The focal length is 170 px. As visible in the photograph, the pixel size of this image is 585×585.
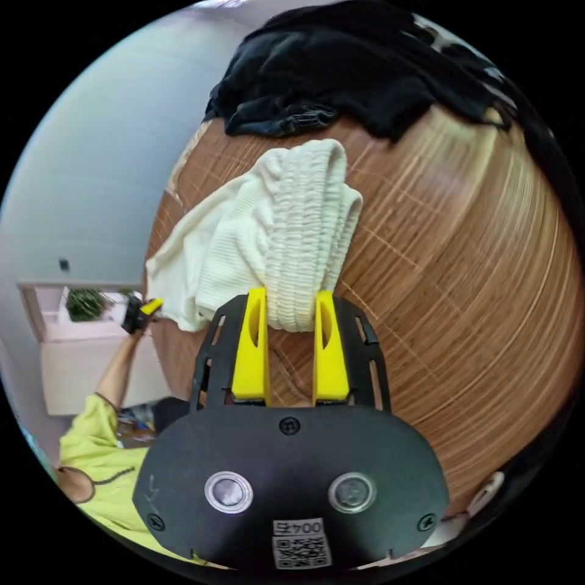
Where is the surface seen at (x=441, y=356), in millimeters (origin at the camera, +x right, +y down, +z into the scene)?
(135, 57, 112)

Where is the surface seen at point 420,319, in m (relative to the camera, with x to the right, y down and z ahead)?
(0.114, 0.023, 0.125)

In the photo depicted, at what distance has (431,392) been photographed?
4.50 inches

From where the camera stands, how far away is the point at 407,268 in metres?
0.130

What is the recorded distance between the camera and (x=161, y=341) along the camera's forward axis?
1.672 ft

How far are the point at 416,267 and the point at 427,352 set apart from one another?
0.256 ft

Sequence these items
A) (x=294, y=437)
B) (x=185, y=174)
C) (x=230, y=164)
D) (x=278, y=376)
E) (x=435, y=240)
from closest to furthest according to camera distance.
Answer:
(x=294, y=437)
(x=435, y=240)
(x=278, y=376)
(x=230, y=164)
(x=185, y=174)

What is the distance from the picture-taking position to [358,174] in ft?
0.489

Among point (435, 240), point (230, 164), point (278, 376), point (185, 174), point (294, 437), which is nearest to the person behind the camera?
point (294, 437)

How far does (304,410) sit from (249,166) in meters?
0.343

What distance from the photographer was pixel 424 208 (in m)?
0.117

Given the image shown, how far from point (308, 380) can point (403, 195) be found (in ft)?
0.734

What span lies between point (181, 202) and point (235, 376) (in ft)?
1.943

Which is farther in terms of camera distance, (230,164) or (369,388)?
(230,164)

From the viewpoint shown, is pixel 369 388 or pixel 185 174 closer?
pixel 369 388

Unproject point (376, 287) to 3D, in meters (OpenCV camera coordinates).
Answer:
(0.078, -0.005, 0.148)

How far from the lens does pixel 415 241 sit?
0.410ft

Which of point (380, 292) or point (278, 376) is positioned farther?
point (278, 376)

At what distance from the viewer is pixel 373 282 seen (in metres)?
0.149

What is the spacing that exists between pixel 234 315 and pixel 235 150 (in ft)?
1.271

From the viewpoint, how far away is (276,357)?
0.687ft

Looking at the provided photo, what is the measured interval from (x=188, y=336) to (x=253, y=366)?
387mm

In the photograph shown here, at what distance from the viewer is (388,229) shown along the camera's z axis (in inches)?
5.43
